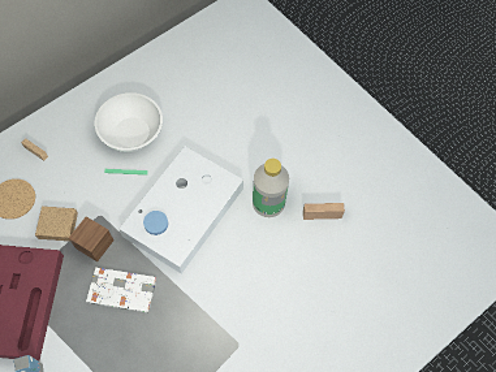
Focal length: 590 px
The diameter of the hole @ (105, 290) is 3.3cm.
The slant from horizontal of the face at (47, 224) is 0 deg.
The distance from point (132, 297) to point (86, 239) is 13.4cm.
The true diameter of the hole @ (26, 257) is 2.7cm.
